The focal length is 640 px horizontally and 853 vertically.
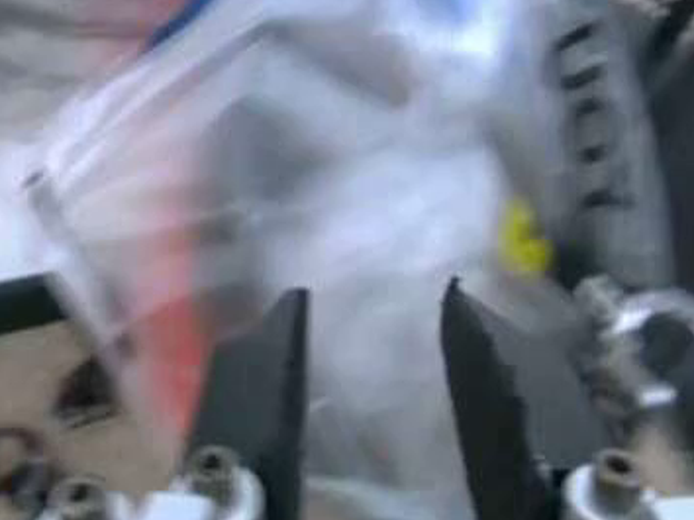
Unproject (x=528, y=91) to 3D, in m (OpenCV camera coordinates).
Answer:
(0.092, -0.063, 0.334)

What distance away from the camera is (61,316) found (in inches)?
23.83

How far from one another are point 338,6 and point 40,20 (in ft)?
0.714

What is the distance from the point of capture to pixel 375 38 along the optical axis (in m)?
0.287

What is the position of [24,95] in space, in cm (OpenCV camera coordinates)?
(-21.1, -8.0, 41.7)

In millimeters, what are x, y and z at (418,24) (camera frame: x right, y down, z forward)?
(32, -79, 299)

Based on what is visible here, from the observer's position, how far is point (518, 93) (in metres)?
0.329

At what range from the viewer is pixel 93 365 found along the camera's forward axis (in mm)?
601

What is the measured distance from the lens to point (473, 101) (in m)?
0.309

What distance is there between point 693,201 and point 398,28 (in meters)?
0.581

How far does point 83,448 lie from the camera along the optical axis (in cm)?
55.8

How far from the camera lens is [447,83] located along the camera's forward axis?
30.3 centimetres

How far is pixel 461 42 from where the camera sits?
0.310 m

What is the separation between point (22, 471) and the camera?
524mm

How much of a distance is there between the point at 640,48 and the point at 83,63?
120.4cm
